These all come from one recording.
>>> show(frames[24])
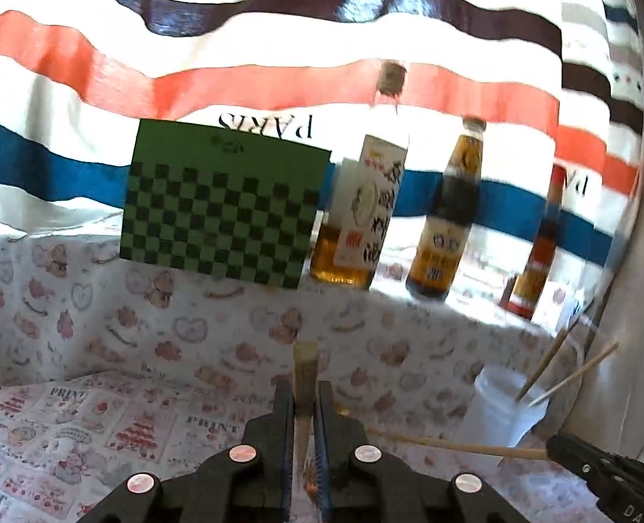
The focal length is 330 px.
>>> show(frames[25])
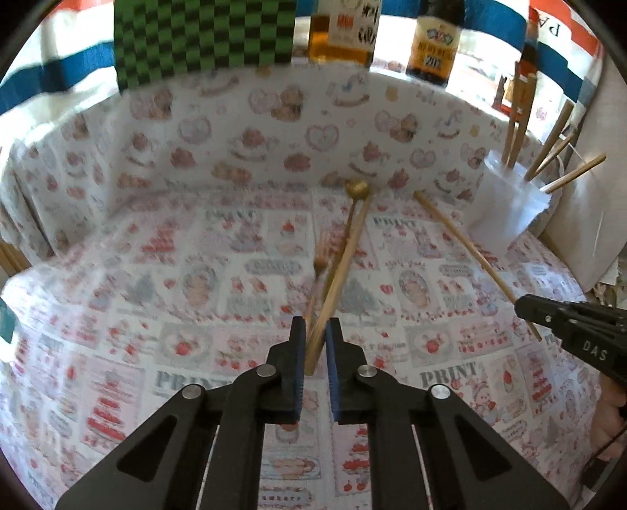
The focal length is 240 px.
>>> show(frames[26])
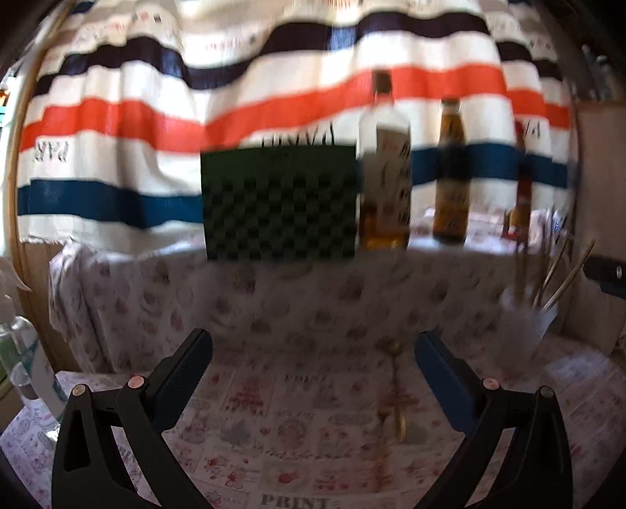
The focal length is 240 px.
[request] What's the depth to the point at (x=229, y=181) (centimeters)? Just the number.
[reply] 23.8
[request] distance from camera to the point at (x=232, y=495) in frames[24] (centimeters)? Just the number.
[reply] 5.6
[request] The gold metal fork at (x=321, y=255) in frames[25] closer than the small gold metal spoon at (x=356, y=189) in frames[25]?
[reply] yes
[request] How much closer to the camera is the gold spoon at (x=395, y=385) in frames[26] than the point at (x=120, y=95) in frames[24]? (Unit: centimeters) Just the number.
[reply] 3.8
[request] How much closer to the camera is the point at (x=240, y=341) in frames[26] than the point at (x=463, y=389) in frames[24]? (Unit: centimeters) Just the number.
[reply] 7.5
